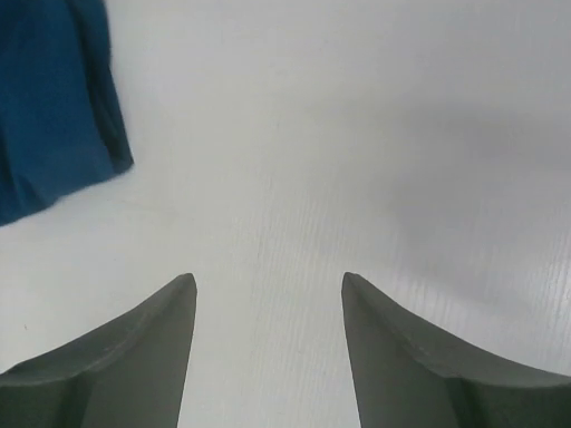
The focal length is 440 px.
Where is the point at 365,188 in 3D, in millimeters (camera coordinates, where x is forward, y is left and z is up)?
(292, -53, 17)

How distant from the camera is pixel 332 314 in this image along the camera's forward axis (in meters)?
0.31

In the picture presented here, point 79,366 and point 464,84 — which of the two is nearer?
point 79,366

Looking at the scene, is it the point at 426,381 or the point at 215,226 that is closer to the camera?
the point at 426,381

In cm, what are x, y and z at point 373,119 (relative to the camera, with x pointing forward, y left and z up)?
(29.0, -5.7, 6.2)

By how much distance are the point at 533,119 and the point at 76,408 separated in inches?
10.50

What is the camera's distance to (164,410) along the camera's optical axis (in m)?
0.11

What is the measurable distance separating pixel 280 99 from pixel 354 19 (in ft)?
0.23

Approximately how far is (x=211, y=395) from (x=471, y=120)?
0.29 metres

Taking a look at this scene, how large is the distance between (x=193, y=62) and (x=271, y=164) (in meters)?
0.11

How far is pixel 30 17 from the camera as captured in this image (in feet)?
1.22

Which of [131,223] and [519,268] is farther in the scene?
[131,223]

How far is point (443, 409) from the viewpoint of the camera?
2.57 inches

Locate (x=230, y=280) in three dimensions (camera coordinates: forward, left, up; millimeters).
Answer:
(346, 44, -52)

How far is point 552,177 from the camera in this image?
9.68 inches

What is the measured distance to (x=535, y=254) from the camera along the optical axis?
0.25m

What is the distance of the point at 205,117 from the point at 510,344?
0.27 m

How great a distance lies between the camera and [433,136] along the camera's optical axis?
0.27m

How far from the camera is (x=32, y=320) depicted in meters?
0.48

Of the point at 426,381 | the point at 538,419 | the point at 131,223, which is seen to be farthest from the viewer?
the point at 131,223

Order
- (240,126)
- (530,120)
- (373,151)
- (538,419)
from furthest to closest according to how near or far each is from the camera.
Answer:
1. (240,126)
2. (373,151)
3. (530,120)
4. (538,419)

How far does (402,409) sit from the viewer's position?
0.09 metres

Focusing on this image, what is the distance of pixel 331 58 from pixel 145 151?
0.18 m
